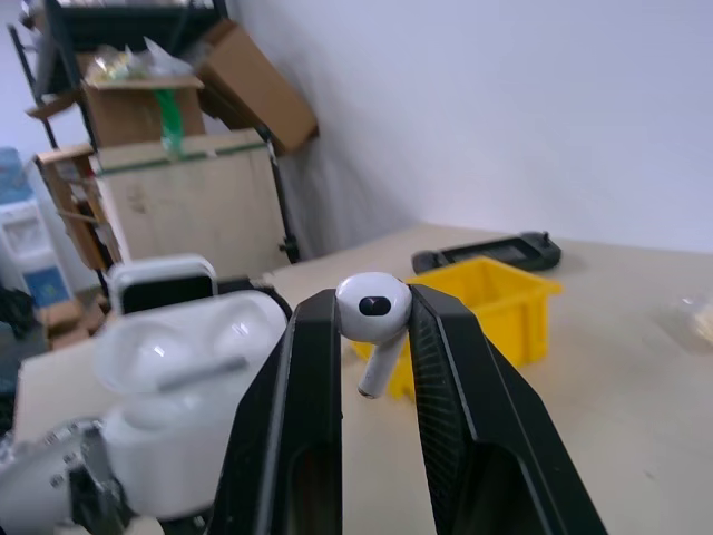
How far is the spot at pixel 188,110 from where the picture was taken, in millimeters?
1060

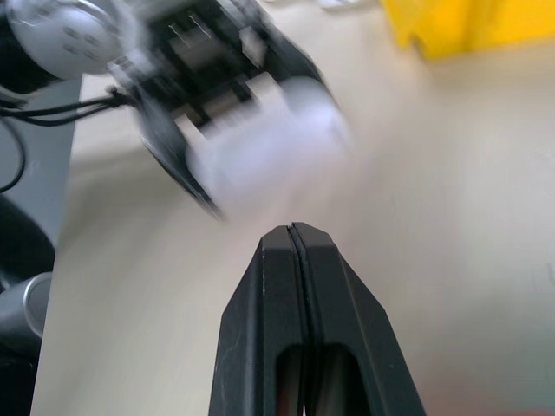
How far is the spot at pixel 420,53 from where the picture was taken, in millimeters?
279

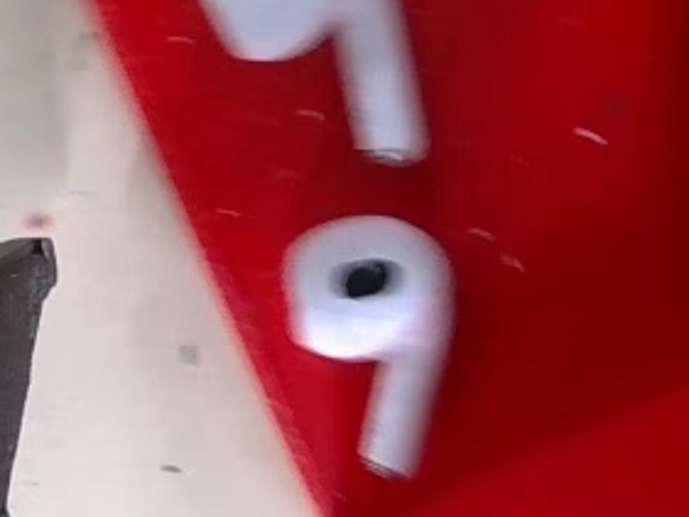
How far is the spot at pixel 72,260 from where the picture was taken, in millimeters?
119

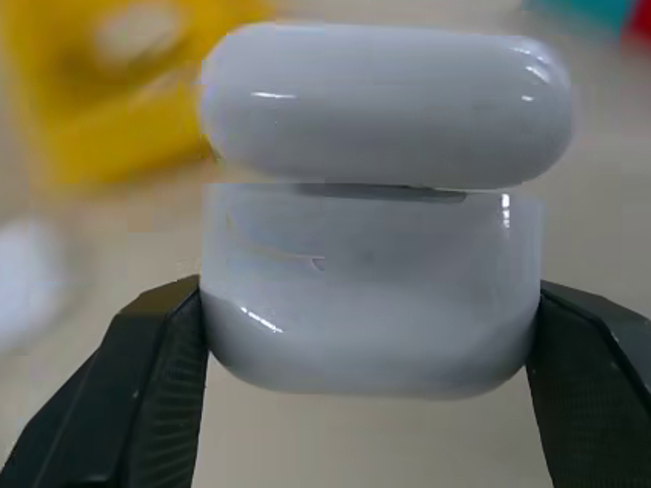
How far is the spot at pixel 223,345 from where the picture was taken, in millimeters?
89

